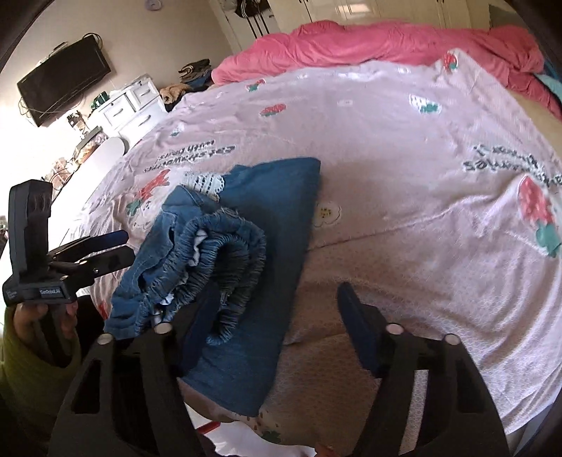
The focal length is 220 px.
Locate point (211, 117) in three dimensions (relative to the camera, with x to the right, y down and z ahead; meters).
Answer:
(-0.174, -0.294, 0.482)

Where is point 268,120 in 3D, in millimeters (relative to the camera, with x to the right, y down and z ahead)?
(-19, -207, 366)

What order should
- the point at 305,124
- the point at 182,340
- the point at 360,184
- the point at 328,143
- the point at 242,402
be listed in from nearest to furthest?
1. the point at 182,340
2. the point at 242,402
3. the point at 360,184
4. the point at 328,143
5. the point at 305,124

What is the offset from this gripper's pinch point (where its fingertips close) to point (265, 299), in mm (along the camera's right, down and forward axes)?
(-11, 11, 18)

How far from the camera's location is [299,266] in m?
0.156

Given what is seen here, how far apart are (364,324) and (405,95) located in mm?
418

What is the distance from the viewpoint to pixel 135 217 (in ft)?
1.029

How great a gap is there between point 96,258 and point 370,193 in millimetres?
257

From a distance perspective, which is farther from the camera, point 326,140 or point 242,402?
point 326,140

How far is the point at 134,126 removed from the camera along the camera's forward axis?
1157 millimetres

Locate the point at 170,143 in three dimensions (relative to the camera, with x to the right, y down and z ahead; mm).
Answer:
(-278, -225, 468)

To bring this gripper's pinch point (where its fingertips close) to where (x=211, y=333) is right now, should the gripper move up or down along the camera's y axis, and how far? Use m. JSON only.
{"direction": "down", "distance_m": 0.029}

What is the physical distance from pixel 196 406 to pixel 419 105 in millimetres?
487

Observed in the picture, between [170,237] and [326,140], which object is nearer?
[170,237]

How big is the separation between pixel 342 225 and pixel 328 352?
4.10 inches

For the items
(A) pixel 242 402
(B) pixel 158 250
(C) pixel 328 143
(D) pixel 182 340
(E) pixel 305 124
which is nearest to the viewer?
(D) pixel 182 340

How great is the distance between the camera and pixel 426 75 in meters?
0.328

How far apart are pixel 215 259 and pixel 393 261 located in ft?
0.425

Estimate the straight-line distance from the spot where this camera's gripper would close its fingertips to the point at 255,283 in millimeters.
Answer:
24

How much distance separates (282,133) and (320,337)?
0.297 m

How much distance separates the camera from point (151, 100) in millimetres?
1215

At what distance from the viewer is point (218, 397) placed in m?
0.119

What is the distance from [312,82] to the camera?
1.477ft

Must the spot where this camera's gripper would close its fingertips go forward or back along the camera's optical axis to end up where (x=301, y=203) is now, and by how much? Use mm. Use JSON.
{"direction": "forward", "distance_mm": 53}

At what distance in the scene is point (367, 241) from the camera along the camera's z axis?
161 millimetres

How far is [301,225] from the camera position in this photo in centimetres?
17.1

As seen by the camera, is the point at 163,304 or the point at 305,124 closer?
the point at 163,304
